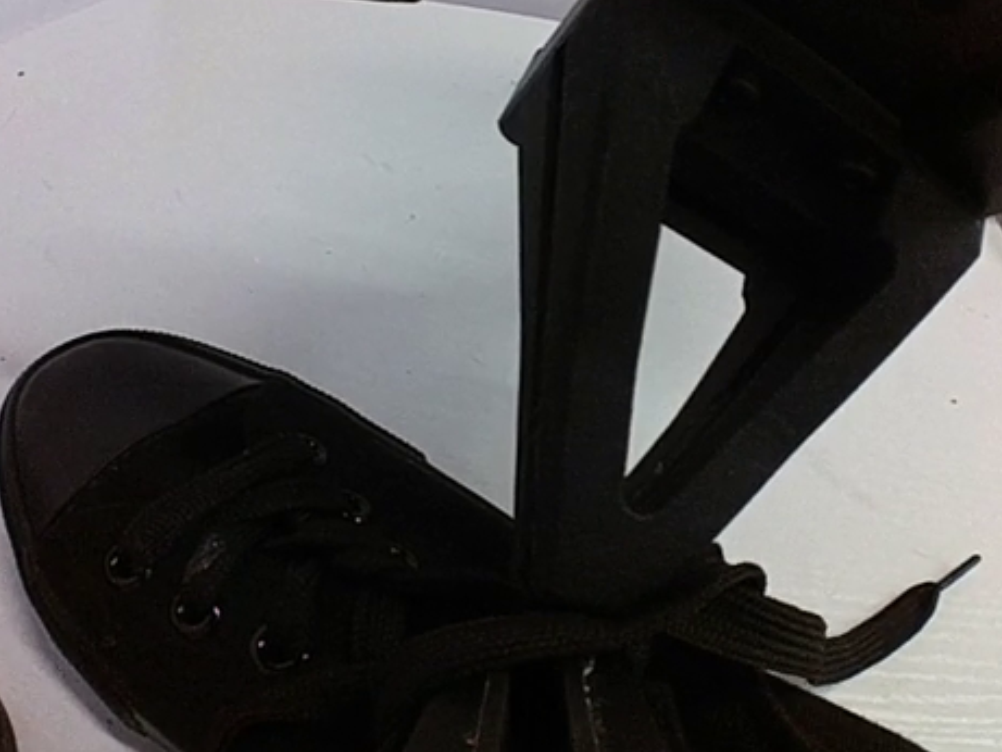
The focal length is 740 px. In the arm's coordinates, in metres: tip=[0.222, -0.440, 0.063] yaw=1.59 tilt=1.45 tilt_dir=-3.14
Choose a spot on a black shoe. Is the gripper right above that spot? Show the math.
Black shoe: pixel (222, 531)
Going straight down, the gripper lands at: (546, 648)
Gap right in the image ~ -0.056 m
Gap up in the image ~ 0.021 m
Image right, in the arm's axes = (cos(yaw), sin(yaw)) = (cos(1.59), sin(1.59)) = (-0.019, 1.000)
Image up, in the arm's axes = (-sin(yaw), cos(yaw)) = (-1.000, -0.019)
Move = gap right * image right + gap up * image up = -0.056 * (-0.019, 1.000) + 0.021 * (-1.000, -0.019) = (-0.020, -0.056) m
Goal = tip + move = (0.222, -0.440) + (-0.020, -0.056) = (0.202, -0.496) m
Distance to move = sqrt((-0.020)**2 + (-0.056)**2) = 0.059 m
Lined up (within 0.02 m)? 0.059 >= 0.02, so no
